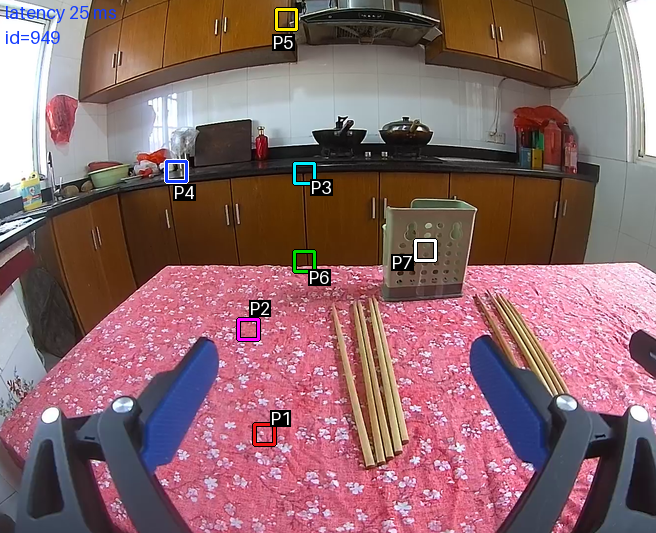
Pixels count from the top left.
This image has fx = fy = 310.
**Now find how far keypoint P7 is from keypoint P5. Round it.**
163 cm

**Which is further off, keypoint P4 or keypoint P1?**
keypoint P4

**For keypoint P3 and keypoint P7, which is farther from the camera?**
keypoint P3

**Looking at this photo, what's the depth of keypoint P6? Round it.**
159 cm

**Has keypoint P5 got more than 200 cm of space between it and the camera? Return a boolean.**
false

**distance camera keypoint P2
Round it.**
38 cm

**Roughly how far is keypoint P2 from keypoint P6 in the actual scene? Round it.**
122 cm

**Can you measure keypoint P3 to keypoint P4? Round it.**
92 cm

